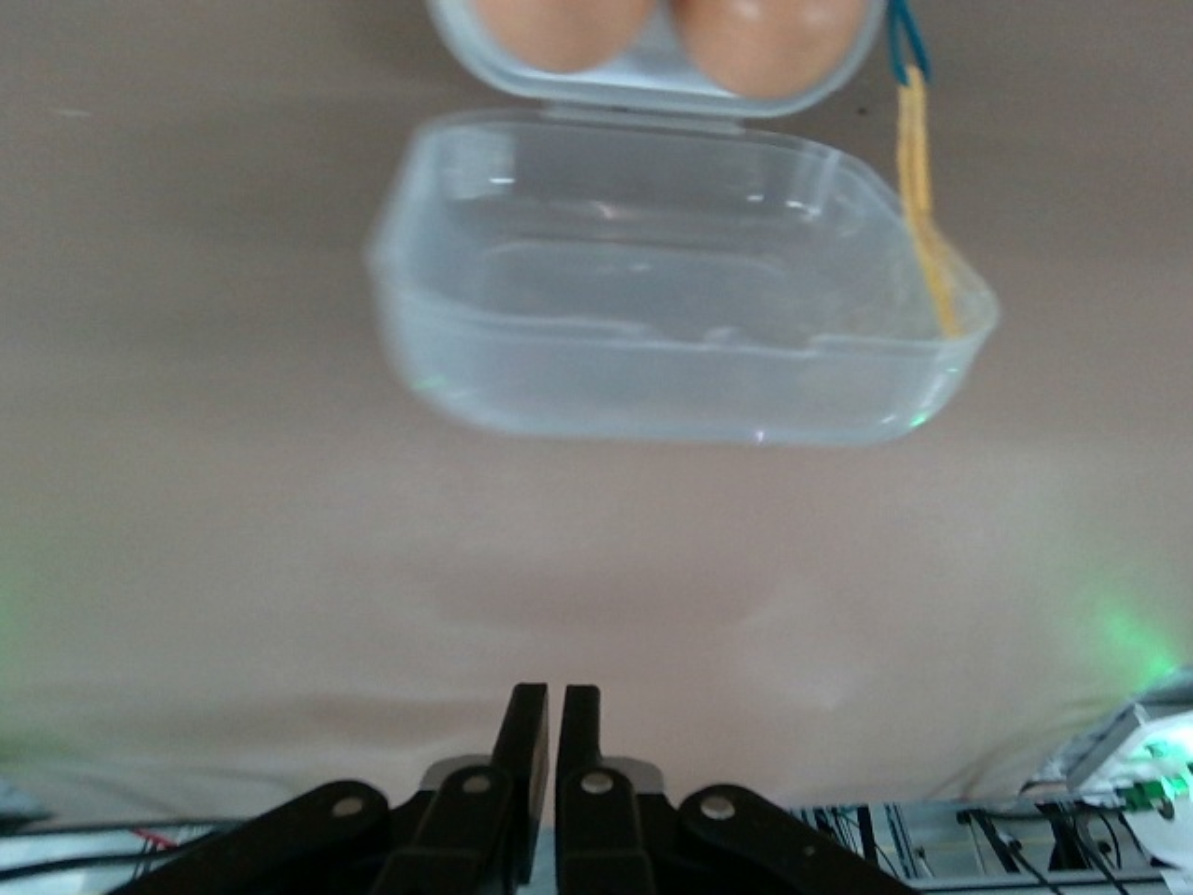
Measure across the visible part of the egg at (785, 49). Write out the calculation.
True span ≈ 3.6 cm
Endpoints: (686, 49), (849, 49)
Span in pixels = 849 - 686 = 163 px
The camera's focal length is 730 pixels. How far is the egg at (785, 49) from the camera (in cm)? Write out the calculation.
Depth = focal length * true span / span in pixels = 730 * 3.6 / 163 = 16.1 cm
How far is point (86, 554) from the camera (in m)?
0.339
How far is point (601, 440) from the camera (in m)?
0.310
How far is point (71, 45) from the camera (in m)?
0.191
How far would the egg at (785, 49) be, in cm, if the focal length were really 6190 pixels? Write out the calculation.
Depth = focal length * true span / span in pixels = 6190 * 3.6 / 163 = 136.7 cm
